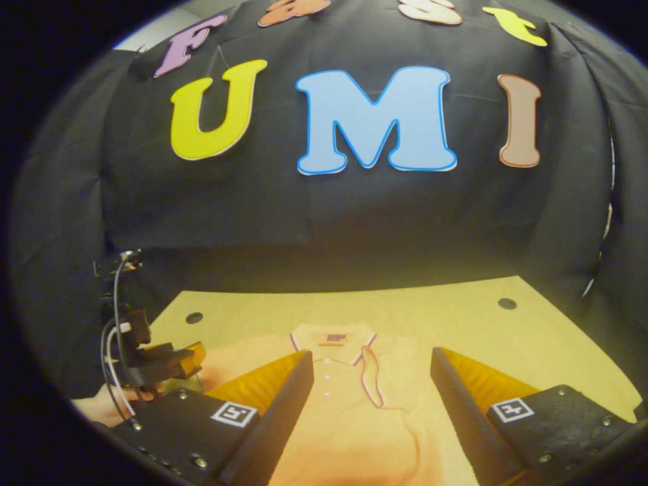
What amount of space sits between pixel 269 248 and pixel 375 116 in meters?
0.43

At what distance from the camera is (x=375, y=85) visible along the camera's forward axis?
425 mm

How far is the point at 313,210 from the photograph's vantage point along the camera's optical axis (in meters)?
0.55

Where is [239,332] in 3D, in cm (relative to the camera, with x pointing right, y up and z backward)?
(-20.0, -22.4, -48.9)

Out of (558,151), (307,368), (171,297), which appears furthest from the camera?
(171,297)

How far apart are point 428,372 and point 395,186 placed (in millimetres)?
437

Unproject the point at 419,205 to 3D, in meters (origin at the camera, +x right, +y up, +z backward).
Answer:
(0.216, 0.100, -0.516)

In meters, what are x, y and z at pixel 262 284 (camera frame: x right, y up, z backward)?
(-0.173, -0.125, -0.643)

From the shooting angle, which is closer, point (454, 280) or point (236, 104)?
point (236, 104)

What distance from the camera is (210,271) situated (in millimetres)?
646

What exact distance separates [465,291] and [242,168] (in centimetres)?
68.1

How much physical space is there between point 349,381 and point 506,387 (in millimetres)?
334

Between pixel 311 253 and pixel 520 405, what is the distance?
55.8 centimetres

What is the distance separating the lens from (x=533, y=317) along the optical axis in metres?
0.39

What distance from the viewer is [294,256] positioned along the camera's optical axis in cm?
59.9

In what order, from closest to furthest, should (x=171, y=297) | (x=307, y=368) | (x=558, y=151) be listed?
(x=307, y=368)
(x=558, y=151)
(x=171, y=297)

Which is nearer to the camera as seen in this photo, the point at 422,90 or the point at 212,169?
the point at 422,90

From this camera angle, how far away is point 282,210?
1.836 ft

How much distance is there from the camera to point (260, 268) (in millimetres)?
623

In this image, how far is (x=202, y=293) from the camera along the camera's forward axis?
26.23 inches

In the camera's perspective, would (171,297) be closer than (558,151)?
No

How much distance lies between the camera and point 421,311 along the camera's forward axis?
1.683 feet

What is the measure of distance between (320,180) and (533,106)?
2.015 ft
